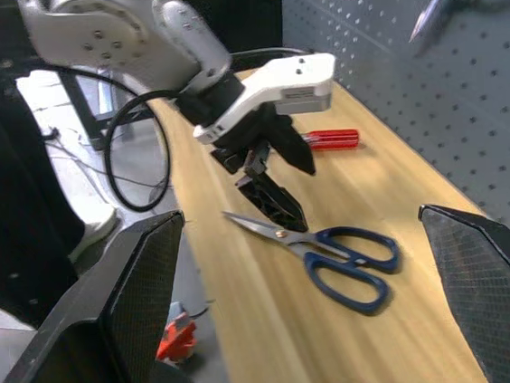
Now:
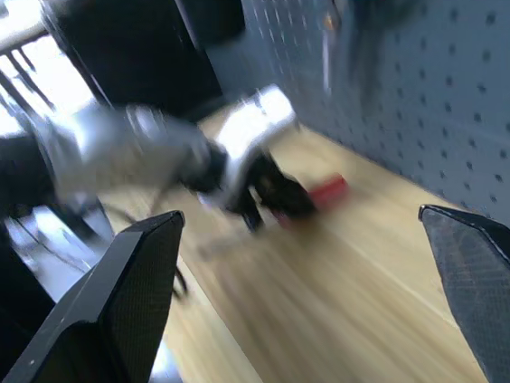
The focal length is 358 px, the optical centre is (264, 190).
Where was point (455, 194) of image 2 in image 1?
[477, 193]
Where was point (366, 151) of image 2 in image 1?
[408, 136]
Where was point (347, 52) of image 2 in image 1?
[429, 36]
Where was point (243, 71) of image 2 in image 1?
[313, 32]
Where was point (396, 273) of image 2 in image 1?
[404, 240]
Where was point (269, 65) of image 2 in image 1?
[343, 31]
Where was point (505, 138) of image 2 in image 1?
out of view
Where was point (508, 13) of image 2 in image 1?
out of view
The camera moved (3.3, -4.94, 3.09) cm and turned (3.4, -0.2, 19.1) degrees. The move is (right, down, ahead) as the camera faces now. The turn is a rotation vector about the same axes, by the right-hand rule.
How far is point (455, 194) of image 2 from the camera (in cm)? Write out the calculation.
Same point in image 1: (477, 193)
Lens distortion: small
Corrected for the turn = (477, 193) rotated by (-3.4, 0.2, -19.1) degrees = (471, 144)
Disparity in y = 144 - 194 = -50 px
Pixels from centre = 144 - 190 = -46 px
Depth = (focal length * move down - pixels from centre * move ahead) / disparity = (358 * (-4.94) - (-46) * 3.09) / (-50) = (-1768.52 - (-142.14)) / (-50) = -1626.38 / (-50) = 32.5 cm
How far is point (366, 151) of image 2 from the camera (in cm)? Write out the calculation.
Same point in image 1: (408, 136)
Lens distortion: small
Corrected for the turn = (408, 136) rotated by (-3.4, 0.2, -19.1) degrees = (386, 113)
Disparity in y = 113 - 151 = -38 px
Pixels from centre = 113 - 190 = -77 px
Depth = (focal length * move down - pixels from centre * move ahead) / disparity = (358 * (-4.94) - (-77) * 3.09) / (-38) = (-1768.52 - (-237.93)) / (-38) = -1530.59 / (-38) = 40.3 cm
